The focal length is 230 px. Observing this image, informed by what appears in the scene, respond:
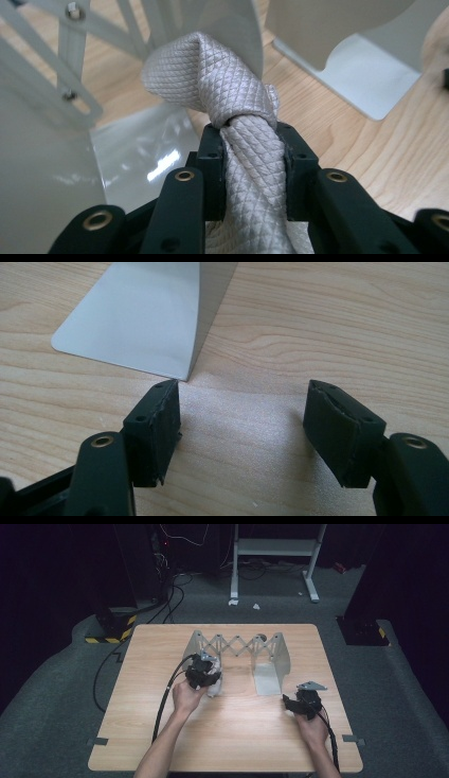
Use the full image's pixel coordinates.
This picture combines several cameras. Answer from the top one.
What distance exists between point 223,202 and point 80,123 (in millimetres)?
168

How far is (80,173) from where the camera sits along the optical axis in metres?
0.183

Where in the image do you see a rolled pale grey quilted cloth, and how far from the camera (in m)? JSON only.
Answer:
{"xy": [233, 95], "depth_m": 0.094}

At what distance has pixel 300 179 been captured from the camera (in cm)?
7.7

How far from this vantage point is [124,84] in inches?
8.89

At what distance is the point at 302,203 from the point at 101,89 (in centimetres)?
21.5

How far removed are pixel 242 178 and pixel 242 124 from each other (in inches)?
0.85

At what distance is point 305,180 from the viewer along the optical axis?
0.253 feet

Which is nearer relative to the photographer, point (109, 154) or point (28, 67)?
point (28, 67)

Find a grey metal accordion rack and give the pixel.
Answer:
[42,175]

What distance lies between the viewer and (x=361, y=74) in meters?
0.236

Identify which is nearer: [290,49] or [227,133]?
[227,133]

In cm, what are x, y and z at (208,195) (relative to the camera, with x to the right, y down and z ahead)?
(-0.5, 2.3, 7.8)

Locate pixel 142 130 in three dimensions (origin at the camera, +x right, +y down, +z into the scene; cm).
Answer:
(-7.3, 0.3, 20.4)

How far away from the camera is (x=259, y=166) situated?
0.266 ft

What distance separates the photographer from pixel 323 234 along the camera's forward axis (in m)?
0.064

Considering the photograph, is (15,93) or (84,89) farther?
(84,89)

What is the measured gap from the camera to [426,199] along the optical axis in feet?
0.599

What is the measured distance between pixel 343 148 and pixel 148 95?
185 millimetres
